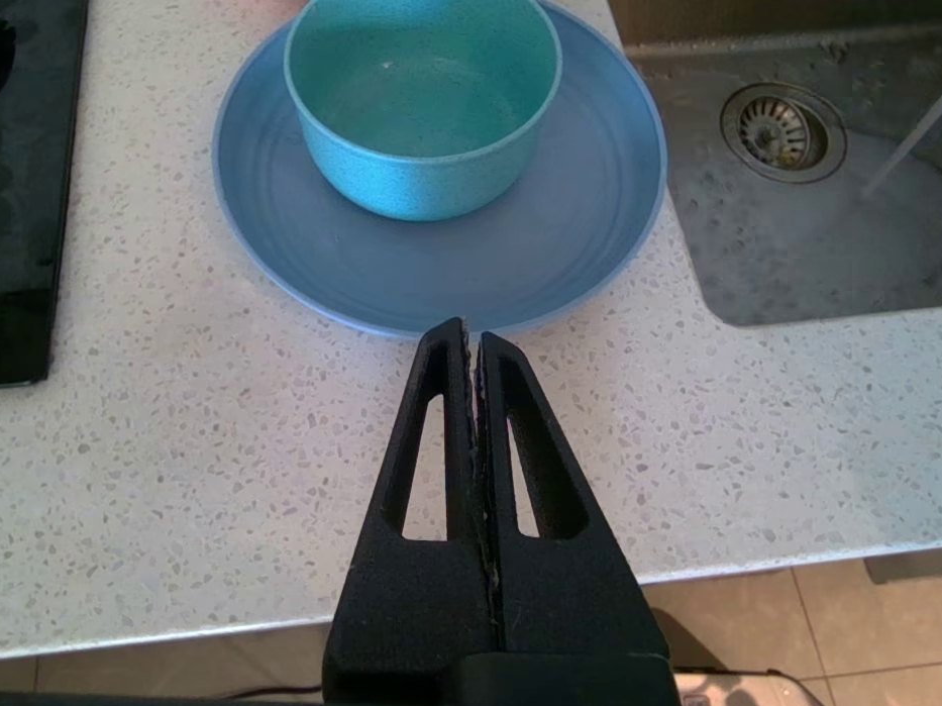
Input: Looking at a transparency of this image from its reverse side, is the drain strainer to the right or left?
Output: Left
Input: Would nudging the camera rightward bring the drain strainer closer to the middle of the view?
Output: Yes
